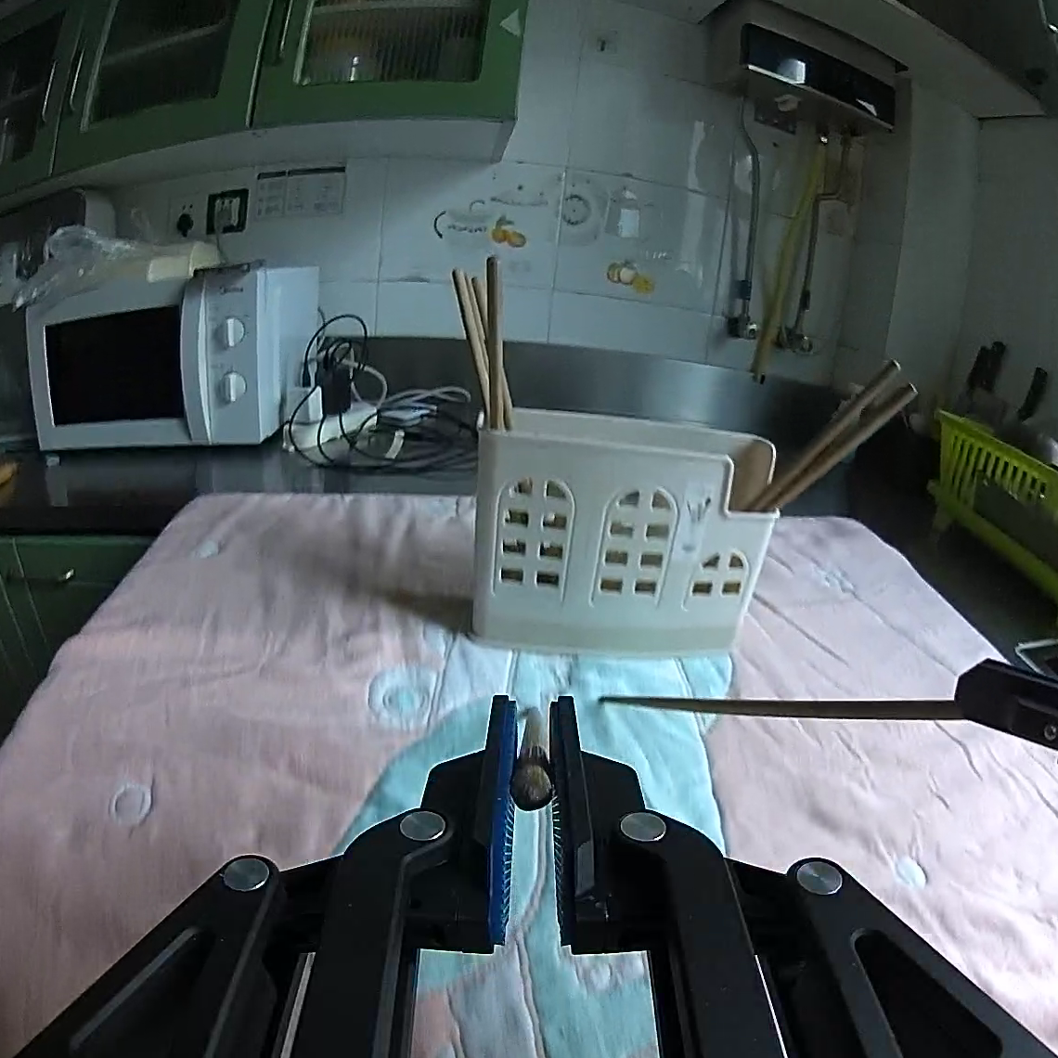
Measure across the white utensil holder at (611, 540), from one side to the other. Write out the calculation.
True size ≈ 15.5 cm
Edges: (615, 653), (632, 419)
Size in the image = sqrt((632 - 615)^2 + (653 - 419)^2) = 235 px
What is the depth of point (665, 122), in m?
0.834
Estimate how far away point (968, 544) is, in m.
0.690
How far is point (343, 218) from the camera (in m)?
0.866
